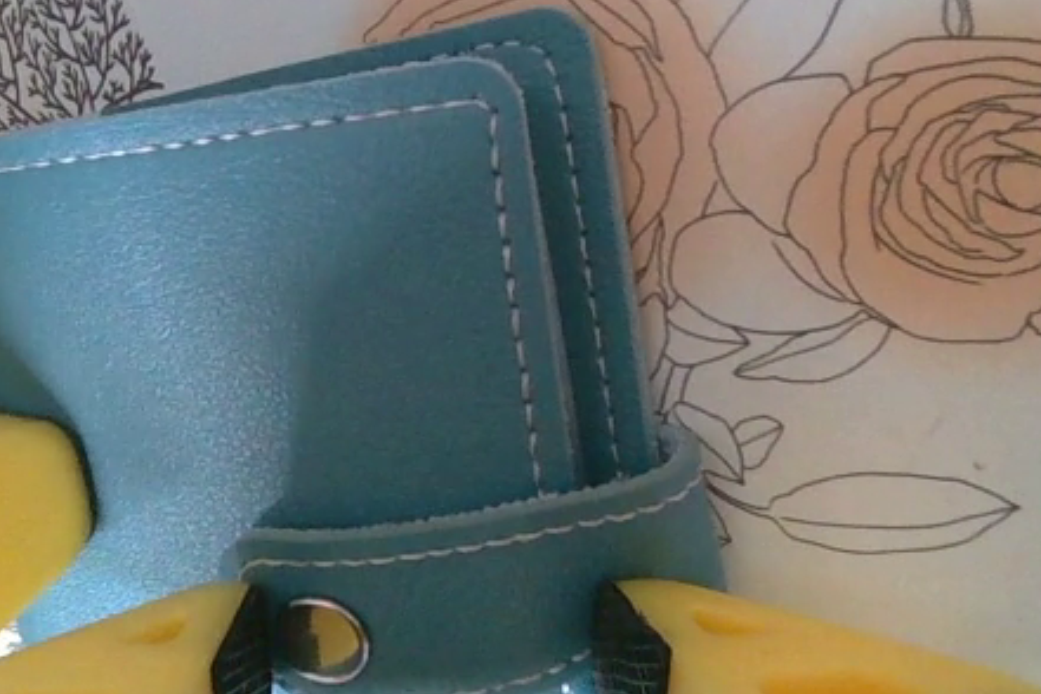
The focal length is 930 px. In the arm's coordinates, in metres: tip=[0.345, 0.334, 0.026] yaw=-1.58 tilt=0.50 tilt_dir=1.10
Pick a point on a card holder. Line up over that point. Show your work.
Card holder: pixel (263, 296)
Spot straight below the gripper: (443, 619)
Error right in the picture ≈ -0.015 m
Error up in the picture ≈ 0.033 m
Picture right, in the arm's axes = (cos(yaw), sin(yaw)) = (cos(-1.58), sin(-1.58)) = (-0.009, -1.000)
Picture up, in the arm's axes = (-sin(yaw), cos(yaw)) = (1.000, -0.009)
Move = error right × picture right + error up × picture up = -0.015 × (-0.009, -1.000) + 0.033 × (1.000, -0.009) = (0.033, 0.015) m
New position = tip + move = (0.345, 0.334) + (0.033, 0.015) = (0.378, 0.349) m
Distance to move = √(0.033² + 0.015²) = 0.036 m
Already lined up (within 0.02 m)? 0.036 ≥ 0.02, so no
